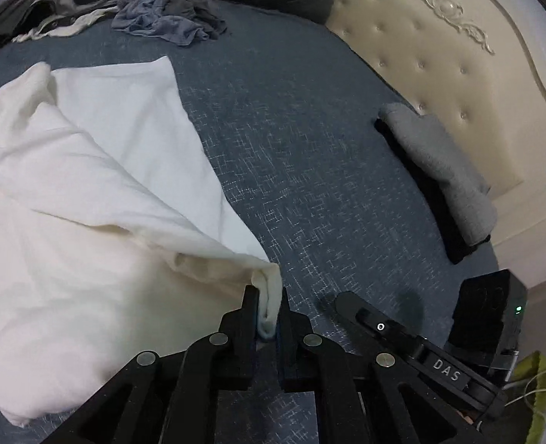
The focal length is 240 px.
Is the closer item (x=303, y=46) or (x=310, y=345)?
(x=310, y=345)

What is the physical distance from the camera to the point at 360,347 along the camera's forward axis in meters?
0.197

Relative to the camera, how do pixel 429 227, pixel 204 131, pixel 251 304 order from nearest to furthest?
pixel 251 304 → pixel 204 131 → pixel 429 227

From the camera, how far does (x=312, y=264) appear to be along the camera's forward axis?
0.708 ft

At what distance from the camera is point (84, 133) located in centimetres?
14.4

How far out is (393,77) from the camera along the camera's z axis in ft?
1.896

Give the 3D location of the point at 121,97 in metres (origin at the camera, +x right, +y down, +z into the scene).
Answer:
(-0.154, -0.129, 0.180)

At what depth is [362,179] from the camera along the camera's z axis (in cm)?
31.0

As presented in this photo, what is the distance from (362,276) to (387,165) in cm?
22.2

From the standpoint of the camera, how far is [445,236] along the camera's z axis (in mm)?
344

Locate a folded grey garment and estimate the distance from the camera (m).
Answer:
[442,172], 0.323 m

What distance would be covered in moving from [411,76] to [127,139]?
75.9 centimetres

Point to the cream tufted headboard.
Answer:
[438,45]

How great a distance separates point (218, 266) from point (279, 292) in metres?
0.042

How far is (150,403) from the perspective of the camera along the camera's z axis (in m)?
0.044

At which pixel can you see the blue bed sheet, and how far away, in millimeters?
(303,141), 289 millimeters

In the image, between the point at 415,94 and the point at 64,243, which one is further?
the point at 415,94

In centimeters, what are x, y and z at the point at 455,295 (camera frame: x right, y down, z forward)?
(30.7, 12.0, 29.4)

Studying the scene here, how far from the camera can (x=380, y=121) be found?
419 mm

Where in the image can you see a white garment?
[84,206]

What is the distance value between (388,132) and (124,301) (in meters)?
0.497
